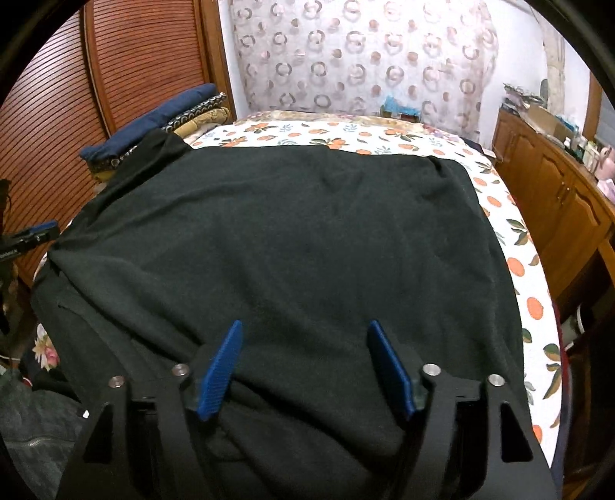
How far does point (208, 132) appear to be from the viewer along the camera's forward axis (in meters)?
0.44

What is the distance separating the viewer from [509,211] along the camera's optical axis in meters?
0.21

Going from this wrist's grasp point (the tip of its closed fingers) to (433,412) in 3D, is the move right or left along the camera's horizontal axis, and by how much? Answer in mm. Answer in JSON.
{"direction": "right", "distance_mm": 37}

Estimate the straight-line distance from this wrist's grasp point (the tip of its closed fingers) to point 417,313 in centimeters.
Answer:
6.8

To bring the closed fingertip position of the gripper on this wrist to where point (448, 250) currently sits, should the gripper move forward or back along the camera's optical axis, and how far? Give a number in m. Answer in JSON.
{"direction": "forward", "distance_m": 0.035}

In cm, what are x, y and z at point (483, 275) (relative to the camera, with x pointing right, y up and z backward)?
(12.7, -0.8, -13.9)

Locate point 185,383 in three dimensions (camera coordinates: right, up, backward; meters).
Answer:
(-0.040, -0.039, -0.066)

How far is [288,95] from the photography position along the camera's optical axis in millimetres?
1830

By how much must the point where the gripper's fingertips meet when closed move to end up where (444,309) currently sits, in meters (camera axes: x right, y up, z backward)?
(0.087, 0.008, -0.006)

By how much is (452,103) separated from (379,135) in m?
1.84

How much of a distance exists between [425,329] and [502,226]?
0.18 m

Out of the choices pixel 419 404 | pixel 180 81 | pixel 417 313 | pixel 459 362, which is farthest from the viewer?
pixel 180 81

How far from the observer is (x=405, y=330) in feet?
0.43

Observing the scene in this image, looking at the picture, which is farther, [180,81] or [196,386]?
[180,81]

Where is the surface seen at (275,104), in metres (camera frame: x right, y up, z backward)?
(-0.298, 1.541, -1.937)

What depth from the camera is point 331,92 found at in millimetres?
1706

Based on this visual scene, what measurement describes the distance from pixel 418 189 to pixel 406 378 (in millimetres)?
196

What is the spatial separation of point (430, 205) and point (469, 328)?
0.12 meters

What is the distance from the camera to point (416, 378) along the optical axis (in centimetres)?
7.1

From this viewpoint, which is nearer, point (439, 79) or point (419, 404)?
point (419, 404)

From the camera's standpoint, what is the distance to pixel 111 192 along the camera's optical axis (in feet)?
0.84

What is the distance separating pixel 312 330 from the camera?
0.422 feet

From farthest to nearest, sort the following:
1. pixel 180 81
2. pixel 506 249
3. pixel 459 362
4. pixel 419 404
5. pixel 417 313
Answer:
pixel 180 81 > pixel 506 249 > pixel 417 313 > pixel 459 362 > pixel 419 404

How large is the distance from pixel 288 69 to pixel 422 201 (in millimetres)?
2218

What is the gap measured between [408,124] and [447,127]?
79.8 centimetres

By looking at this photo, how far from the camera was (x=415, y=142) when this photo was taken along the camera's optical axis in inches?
13.06
